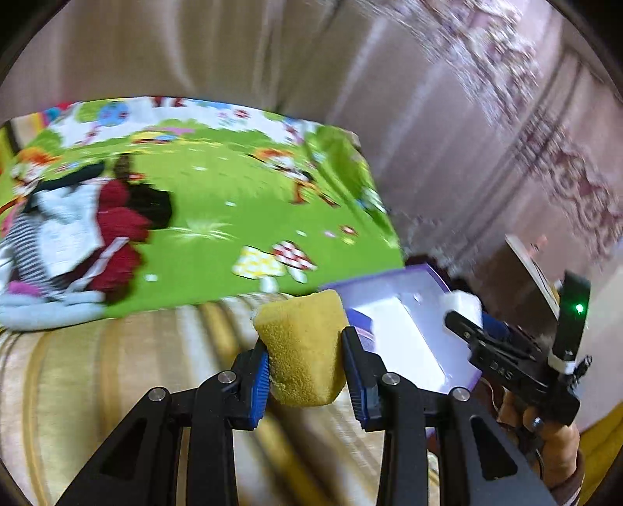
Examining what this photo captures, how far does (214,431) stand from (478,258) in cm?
197.1

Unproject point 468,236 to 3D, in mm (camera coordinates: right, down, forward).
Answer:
(1181, -241, 1458)

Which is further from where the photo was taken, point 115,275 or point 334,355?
point 115,275

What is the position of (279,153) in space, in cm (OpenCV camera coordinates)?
(-7.0, -29.4, 56.2)

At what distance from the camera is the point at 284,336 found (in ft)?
0.32

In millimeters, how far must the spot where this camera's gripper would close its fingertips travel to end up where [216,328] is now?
72

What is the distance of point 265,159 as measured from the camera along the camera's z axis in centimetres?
51.7

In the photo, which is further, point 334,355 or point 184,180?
point 184,180

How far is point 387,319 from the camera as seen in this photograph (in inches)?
18.67

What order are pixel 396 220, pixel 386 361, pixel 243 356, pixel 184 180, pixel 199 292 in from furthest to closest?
pixel 396 220 → pixel 386 361 → pixel 184 180 → pixel 199 292 → pixel 243 356

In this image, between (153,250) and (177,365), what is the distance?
0.595ft

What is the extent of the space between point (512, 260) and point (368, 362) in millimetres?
1952

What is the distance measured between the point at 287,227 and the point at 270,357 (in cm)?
29.1

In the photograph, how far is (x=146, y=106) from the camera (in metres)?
0.44

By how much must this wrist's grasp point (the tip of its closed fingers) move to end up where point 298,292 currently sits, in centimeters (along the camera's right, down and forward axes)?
(-1.0, -0.6, 16.4)

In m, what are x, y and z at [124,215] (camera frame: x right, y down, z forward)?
(-0.179, -0.053, 0.182)

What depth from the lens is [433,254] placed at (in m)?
1.72

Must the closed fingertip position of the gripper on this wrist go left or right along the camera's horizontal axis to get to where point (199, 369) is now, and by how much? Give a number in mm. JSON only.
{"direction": "left", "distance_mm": 65}

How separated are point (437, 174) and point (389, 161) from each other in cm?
26.6

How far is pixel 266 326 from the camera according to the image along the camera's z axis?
10.0 centimetres

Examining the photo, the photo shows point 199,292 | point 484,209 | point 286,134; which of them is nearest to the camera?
point 199,292

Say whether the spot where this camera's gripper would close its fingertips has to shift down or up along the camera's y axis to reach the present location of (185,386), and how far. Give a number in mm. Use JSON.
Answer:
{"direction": "down", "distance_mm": 32}

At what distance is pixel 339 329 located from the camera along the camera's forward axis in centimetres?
11.2

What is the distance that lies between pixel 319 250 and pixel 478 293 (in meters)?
1.88

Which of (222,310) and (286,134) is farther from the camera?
(286,134)

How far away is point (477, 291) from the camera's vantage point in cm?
159.8

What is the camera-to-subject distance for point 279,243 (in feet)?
1.11
